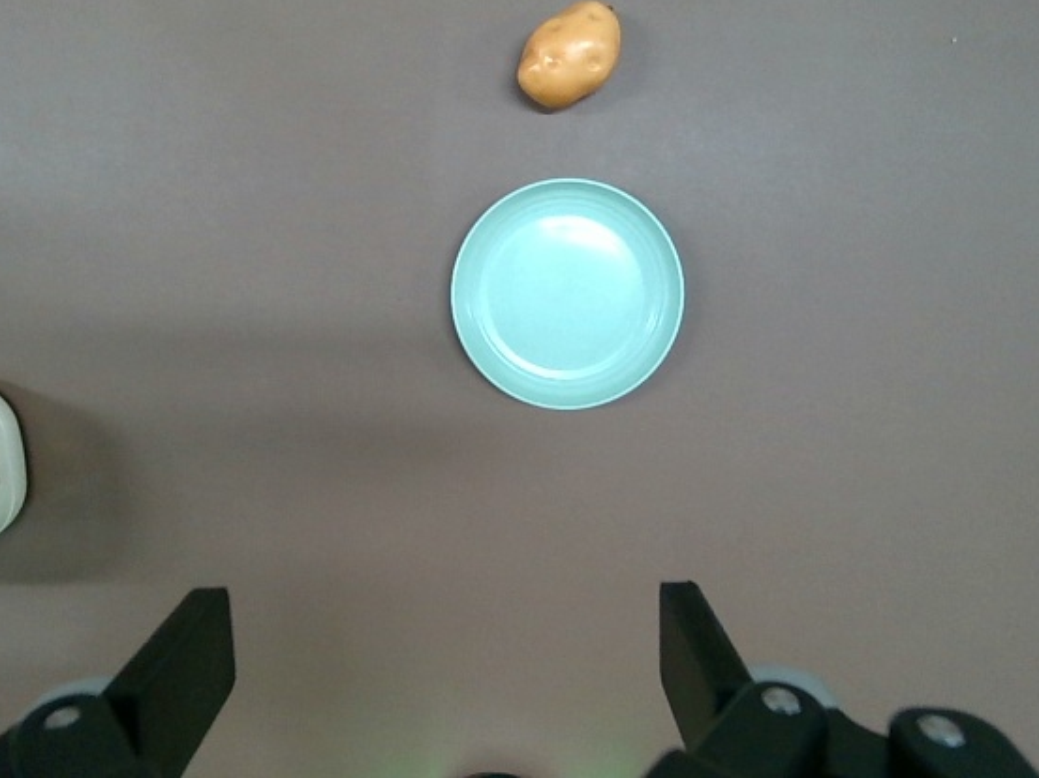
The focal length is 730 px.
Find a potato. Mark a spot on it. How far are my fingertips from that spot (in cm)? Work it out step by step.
Where the fingertips would meet: pixel (453, 577), depth ≈ 15.5 cm
Potato: pixel (572, 53), depth ≈ 56.6 cm
Ahead = object depth - fingertip depth = 56.6 - 15.5 = 41.1 cm
Right of the fingertips ≈ 6.7 cm
Down from the fingertips ≈ -26.9 cm
Distance = sqrt(ahead^2 + right^2 + down^2) = sqrt(41.1^2 + 6.7^2 + (-26.9)^2) = 49.6 cm
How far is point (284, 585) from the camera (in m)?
0.695
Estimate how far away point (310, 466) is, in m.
0.677
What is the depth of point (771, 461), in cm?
65.5
